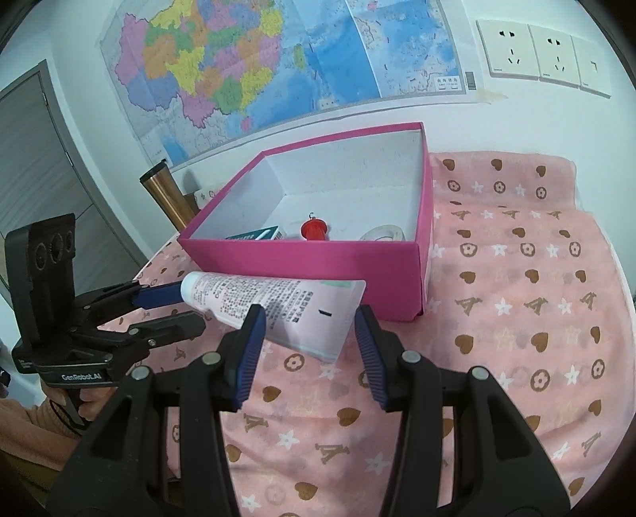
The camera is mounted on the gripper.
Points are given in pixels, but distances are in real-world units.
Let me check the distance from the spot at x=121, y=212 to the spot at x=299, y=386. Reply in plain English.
I get 155cm.
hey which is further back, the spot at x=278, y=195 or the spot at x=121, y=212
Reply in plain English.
The spot at x=121, y=212 is further.
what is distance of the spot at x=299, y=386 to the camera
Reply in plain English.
It's about 20cm away.
